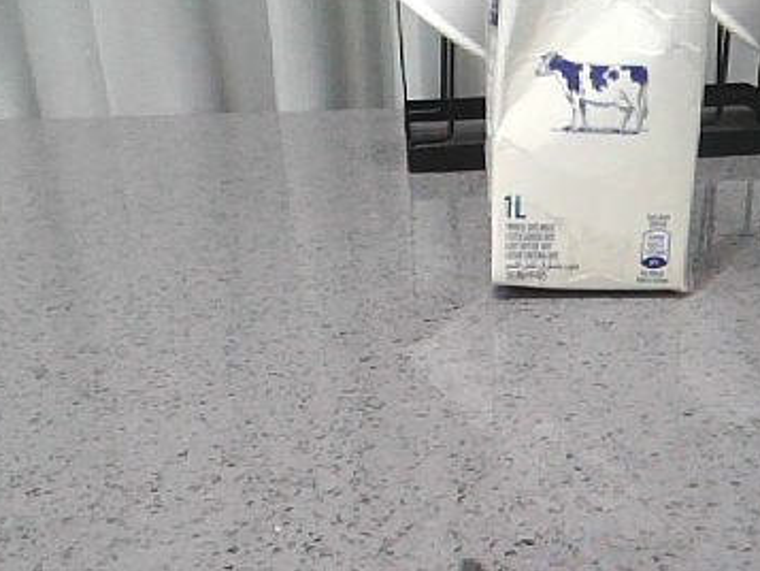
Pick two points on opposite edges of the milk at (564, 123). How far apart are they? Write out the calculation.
Actual size: about 7.1 cm
Edges: (490, 123), (699, 123)
Size in the image = 699 - 490 = 209 px
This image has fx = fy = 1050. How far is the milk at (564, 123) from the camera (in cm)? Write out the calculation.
Distance = focal length * actual size / size in the image = 1050 * 7.1 / 209 = 35.7 cm
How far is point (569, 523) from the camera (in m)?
0.26
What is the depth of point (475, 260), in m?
0.44
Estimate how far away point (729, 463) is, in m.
0.28
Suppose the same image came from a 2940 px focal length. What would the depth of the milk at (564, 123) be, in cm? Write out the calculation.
Distance = focal length * actual size / size in the image = 2940 * 7.1 / 209 = 99.9 cm
